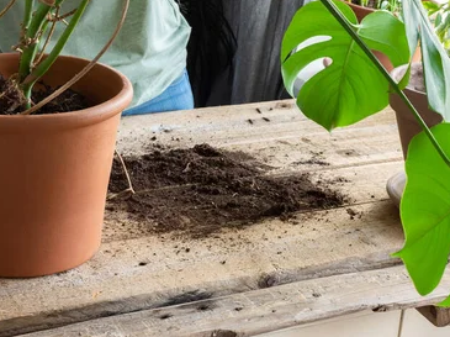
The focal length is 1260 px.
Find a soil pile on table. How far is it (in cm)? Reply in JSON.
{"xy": [212, 189], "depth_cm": 187.8}
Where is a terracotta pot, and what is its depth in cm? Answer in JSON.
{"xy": [22, 174], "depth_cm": 154.1}
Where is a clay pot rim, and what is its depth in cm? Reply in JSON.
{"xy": [28, 120], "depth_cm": 150.9}
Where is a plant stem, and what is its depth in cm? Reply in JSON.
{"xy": [327, 6], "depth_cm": 133.8}
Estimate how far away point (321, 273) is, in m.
1.674
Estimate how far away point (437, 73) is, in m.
1.367
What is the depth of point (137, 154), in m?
2.010
